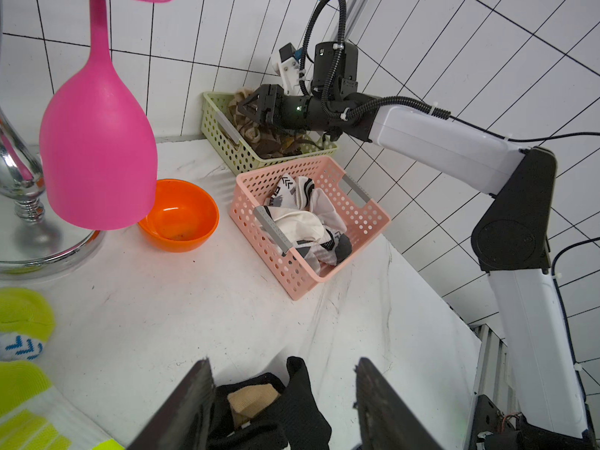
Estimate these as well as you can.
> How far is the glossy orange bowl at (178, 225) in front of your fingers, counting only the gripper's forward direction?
Around 28.1 centimetres forward.
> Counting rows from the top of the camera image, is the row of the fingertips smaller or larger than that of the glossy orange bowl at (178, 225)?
The row number is larger for the fingertips.
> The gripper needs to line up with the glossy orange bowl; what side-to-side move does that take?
I'd say 14.7 centimetres left.
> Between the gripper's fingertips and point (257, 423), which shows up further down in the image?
In the image, point (257, 423) appears further down.
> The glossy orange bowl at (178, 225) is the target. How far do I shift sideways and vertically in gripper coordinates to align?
The gripper should go 14.7 centimetres left and 8.6 centimetres down.
